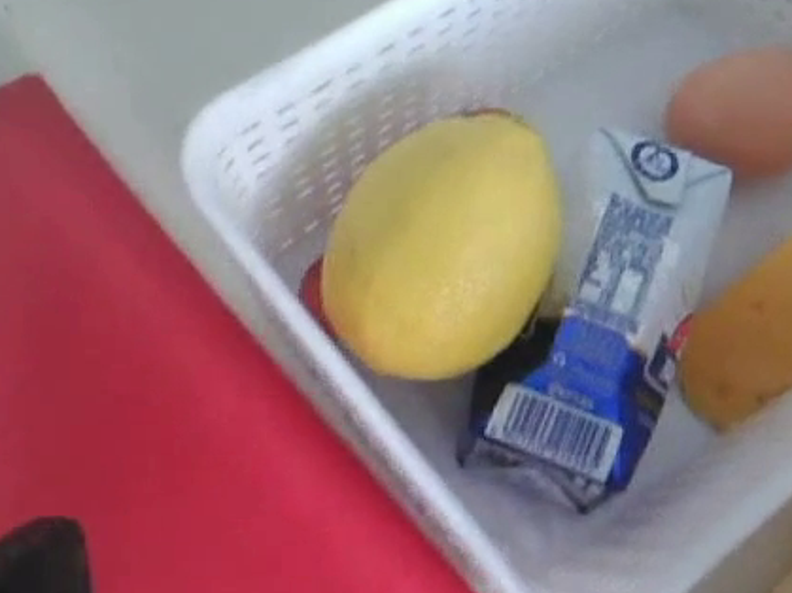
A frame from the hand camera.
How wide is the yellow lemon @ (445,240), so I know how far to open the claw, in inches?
2.1 in

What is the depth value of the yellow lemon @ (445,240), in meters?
0.216 m

